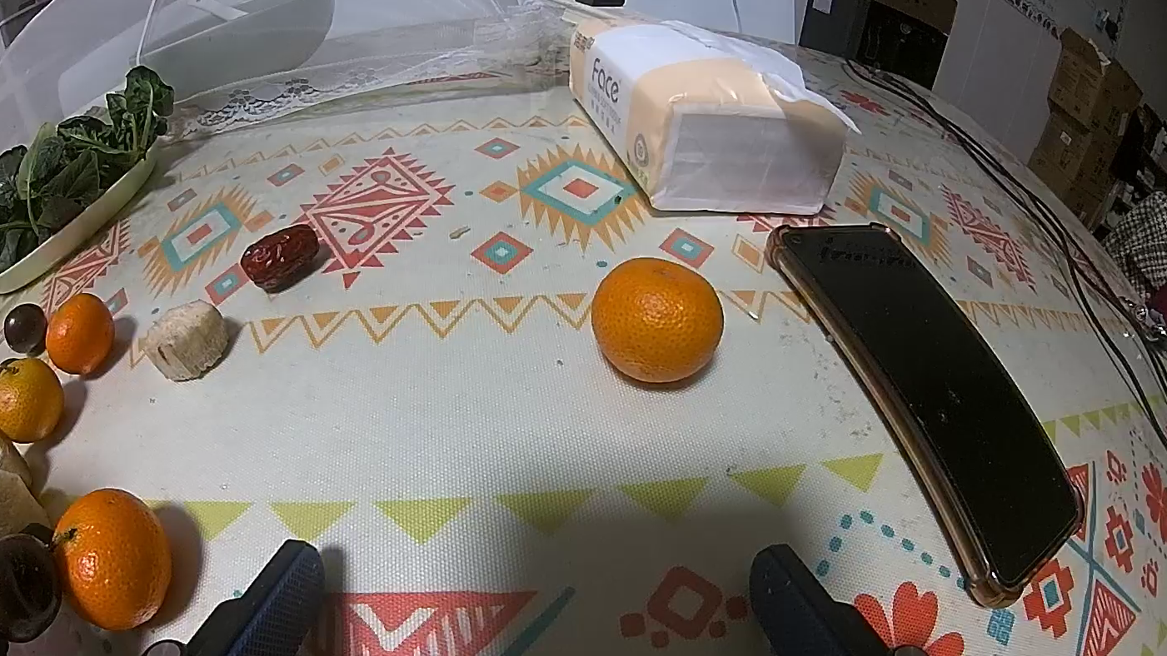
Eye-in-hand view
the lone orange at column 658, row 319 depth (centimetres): 12
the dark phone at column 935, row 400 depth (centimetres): 13
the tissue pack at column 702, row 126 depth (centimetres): 16
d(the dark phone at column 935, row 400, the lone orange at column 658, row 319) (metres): 0.10
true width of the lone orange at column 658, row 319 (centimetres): 4
